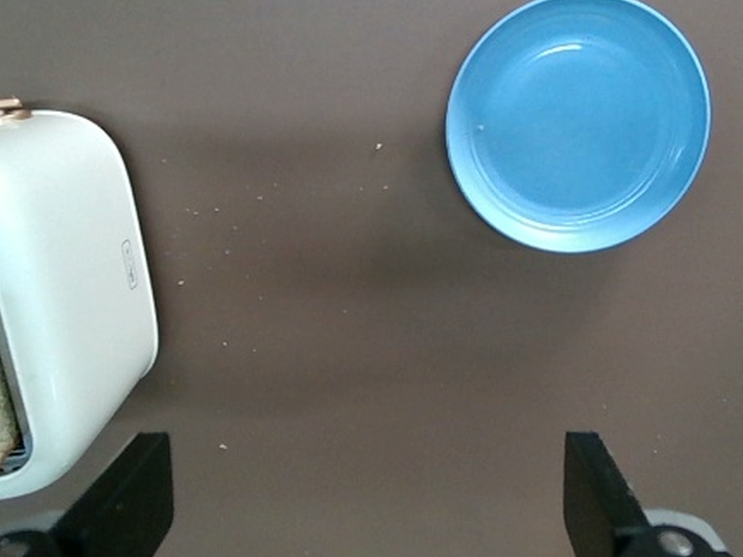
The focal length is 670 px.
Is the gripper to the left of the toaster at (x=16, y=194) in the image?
no
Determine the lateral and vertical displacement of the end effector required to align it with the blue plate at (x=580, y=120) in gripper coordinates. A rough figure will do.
14 cm right and 9 cm up
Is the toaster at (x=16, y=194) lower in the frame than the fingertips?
no
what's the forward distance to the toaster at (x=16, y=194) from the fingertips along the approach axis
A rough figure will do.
21 cm
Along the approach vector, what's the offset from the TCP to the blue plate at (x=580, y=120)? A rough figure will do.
36 cm
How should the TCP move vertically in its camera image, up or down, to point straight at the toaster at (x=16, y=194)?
up
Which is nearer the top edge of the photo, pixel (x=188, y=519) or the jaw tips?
the jaw tips
